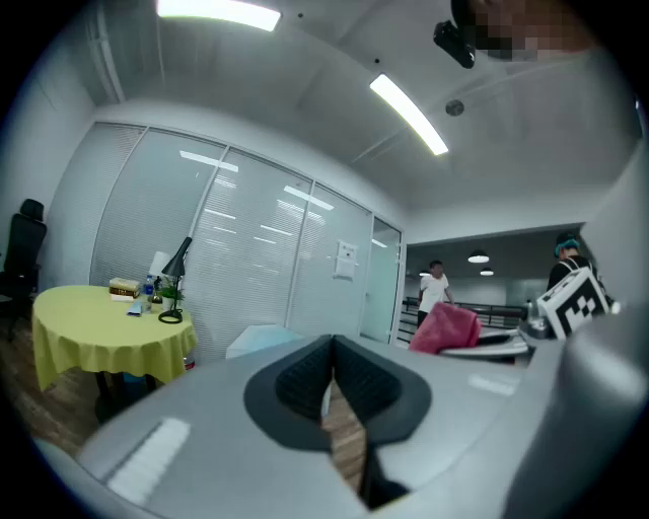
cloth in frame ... yes
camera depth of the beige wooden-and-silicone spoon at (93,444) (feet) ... no beige wooden-and-silicone spoon visible
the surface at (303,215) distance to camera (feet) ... 6.1
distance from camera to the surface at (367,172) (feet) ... 8.2
